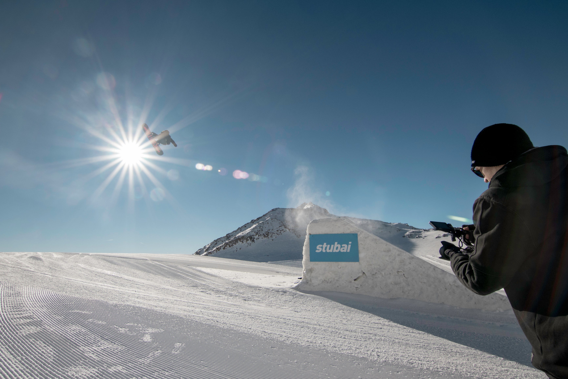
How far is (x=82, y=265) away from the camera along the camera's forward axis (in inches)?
302

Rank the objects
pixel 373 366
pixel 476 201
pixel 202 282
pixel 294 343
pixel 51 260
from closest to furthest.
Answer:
1. pixel 476 201
2. pixel 373 366
3. pixel 294 343
4. pixel 202 282
5. pixel 51 260

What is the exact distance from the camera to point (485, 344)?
9.73 feet

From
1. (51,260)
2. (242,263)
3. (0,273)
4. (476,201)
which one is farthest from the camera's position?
(242,263)

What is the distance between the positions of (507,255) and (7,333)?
3695mm

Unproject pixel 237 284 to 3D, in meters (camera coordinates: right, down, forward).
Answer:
(-1.25, 2.52, 6.41)

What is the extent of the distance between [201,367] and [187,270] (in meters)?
7.08

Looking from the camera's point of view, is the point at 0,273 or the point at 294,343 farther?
the point at 0,273

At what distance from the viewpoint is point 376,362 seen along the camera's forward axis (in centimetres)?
223

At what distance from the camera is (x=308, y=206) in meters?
51.2

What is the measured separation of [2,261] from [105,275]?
3064 millimetres

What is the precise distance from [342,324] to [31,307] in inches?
151

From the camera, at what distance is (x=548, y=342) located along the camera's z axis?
1.17m

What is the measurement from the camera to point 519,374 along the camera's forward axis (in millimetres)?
2180

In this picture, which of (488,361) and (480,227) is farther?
(488,361)

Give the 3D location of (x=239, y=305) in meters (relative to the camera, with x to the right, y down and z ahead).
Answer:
(-0.80, 2.05, 4.26)

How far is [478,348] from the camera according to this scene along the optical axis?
2.82 metres

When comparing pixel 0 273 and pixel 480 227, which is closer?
pixel 480 227

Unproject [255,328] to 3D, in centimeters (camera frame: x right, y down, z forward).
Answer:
(-34, 169, 292)

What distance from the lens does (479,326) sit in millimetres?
3680

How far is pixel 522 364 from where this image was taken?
2.41m

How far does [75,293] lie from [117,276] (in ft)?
9.88

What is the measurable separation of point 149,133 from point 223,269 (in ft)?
30.8
